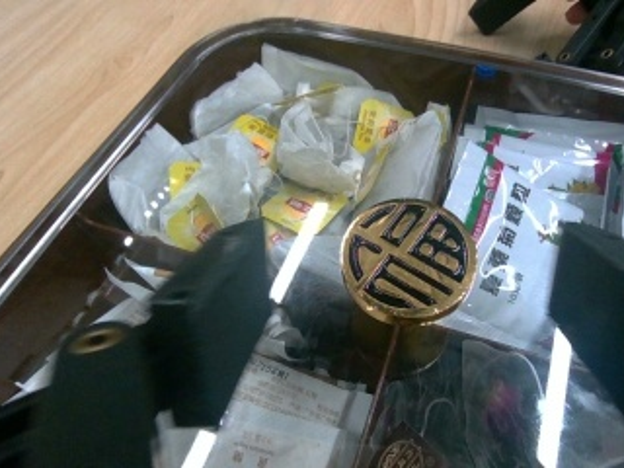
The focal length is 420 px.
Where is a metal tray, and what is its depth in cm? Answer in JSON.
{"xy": [77, 195], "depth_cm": 15.1}
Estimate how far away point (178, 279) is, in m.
0.076
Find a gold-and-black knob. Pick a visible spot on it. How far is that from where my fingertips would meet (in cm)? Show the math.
Where the fingertips would meet: at (408, 262), depth ≈ 11.4 cm
Gold-and-black knob: at (408, 260), depth ≈ 10.1 cm
Ahead = object depth − fingertip depth = 10.1 − 11.4 = -1.3 cm
Right of the fingertips ≈ -0.1 cm
Down from the fingertips ≈ -0.1 cm
Straight-line distance = √(ahead² + right² + down²) = √((-1.3)² + (-0.1)² + (-0.1)²) = 1.3 cm
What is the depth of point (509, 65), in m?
0.188
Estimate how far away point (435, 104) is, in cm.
20.5
